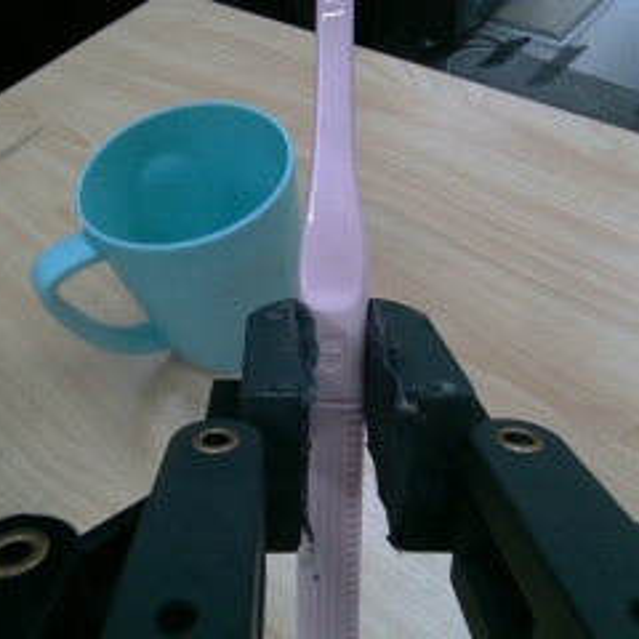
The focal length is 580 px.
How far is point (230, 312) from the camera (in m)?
0.24
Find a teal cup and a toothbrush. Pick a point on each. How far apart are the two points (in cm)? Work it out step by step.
Teal cup: at (187, 201), depth ~ 28.2 cm
Toothbrush: at (331, 254), depth ~ 9.2 cm
Difference across the image ~ 7.2 cm
Depth difference = 28.2 - 9.2 = 19.0 cm
Distance = sqrt(difference across the image**2 + depth difference**2) = sqrt(7.2**2 + 19.0**2) = 20.3 cm
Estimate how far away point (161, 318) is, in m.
0.25
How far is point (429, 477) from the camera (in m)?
0.08
